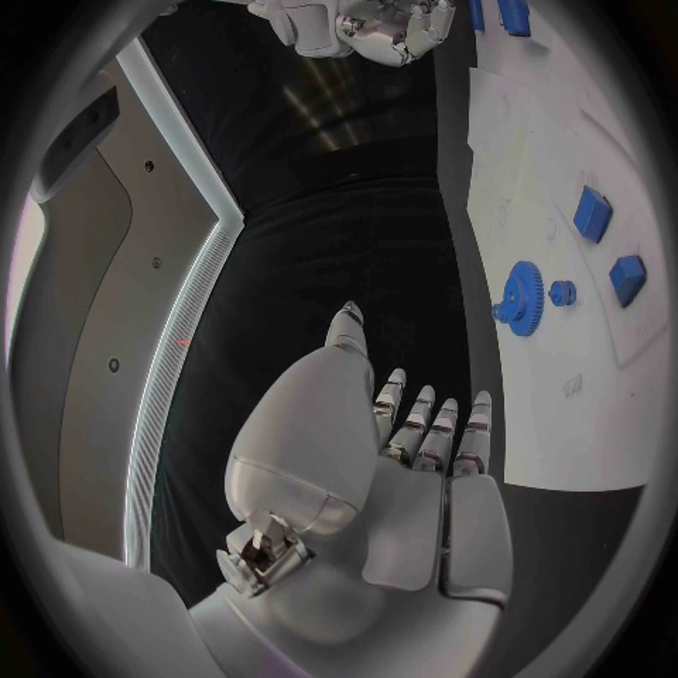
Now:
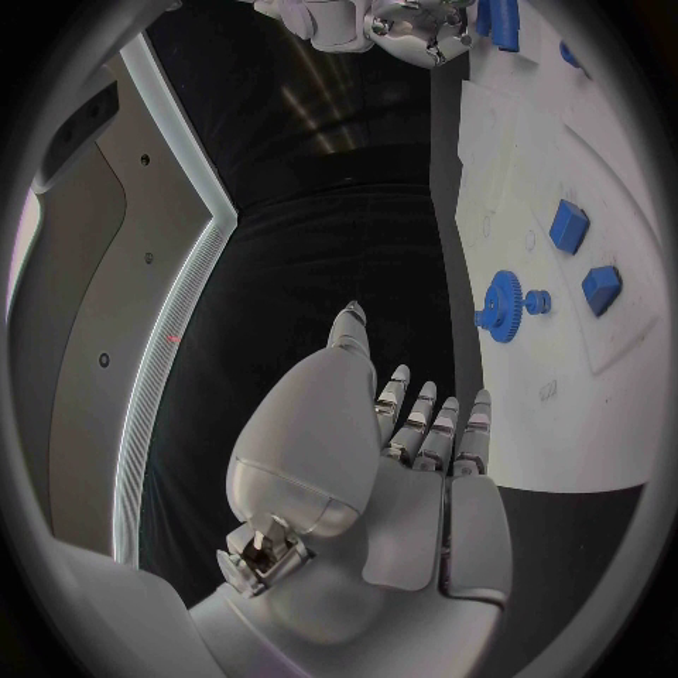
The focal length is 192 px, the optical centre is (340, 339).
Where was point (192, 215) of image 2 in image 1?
[198, 218]
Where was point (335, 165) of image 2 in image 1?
[340, 162]
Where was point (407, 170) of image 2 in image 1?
[413, 163]
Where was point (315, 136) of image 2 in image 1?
[318, 134]
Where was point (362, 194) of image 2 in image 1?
[368, 190]
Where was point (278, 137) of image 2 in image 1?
[282, 137]
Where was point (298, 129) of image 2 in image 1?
[301, 128]
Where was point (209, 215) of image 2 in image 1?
[215, 217]
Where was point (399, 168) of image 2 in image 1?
[404, 162]
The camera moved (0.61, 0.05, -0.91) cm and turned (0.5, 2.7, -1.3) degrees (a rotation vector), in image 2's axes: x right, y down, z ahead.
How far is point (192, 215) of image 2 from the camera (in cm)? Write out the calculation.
In image 1: (198, 218)
Lens distortion: too large to triangulate
Depth: about 129.5 cm
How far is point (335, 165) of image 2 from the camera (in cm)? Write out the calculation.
In image 1: (340, 162)
Lens distortion: too large to triangulate
Depth: about 119.0 cm
